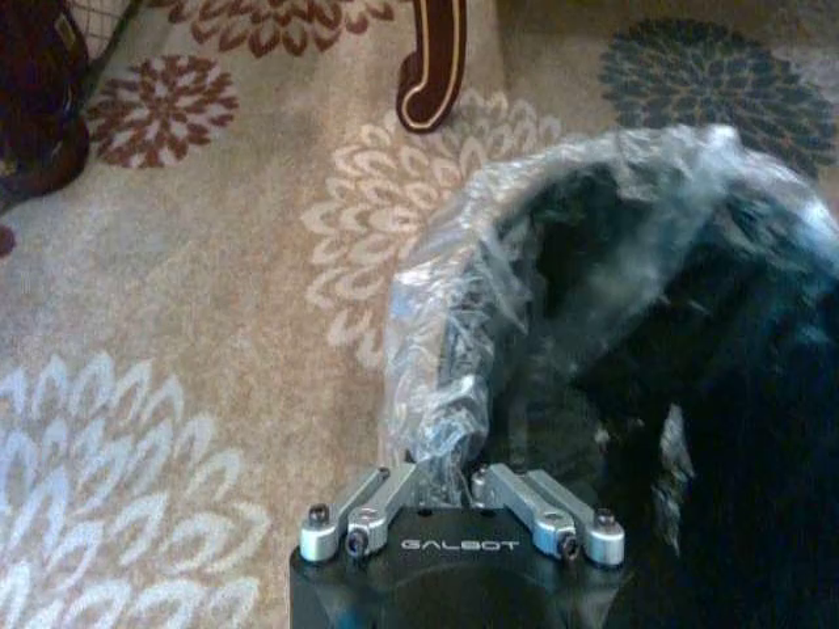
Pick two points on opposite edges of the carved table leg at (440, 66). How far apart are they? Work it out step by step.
Real span: about 8.3 cm
Opposite edges: (405, 60), (463, 70)
Span in pixels = sqrt((463 - 405)^2 + (70 - 60)^2) = 59 px
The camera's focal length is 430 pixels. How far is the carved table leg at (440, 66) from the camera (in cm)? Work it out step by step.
Distance from the camera = focal length * real span / span in pixels = 430 * 8.3 / 59 = 60.5 cm
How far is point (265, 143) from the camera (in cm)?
63.4
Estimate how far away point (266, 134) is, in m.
0.644
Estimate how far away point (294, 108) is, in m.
0.672
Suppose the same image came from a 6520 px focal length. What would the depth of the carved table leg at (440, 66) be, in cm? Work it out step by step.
Distance from the camera = focal length * real span / span in pixels = 6520 * 8.3 / 59 = 917.2 cm
